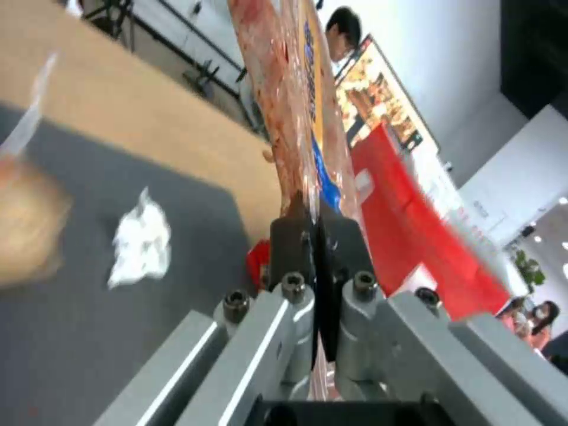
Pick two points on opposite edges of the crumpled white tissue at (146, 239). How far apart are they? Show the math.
True size ≈ 6.3 cm
Endpoints: (115, 235), (169, 243)
Size in pixels = sqrt((169 - 115)^2 + (243 - 235)^2) = 55 px
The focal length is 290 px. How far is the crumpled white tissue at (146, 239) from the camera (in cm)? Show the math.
Distance = focal length * true size / size in pixels = 290 * 6.3 / 55 = 33.2 cm
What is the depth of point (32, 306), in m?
0.257
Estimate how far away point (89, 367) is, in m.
0.262
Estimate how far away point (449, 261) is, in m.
0.280
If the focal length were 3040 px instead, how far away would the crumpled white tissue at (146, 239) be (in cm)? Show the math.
Distance = focal length * true size / size in pixels = 3040 * 6.3 / 55 = 348.2 cm
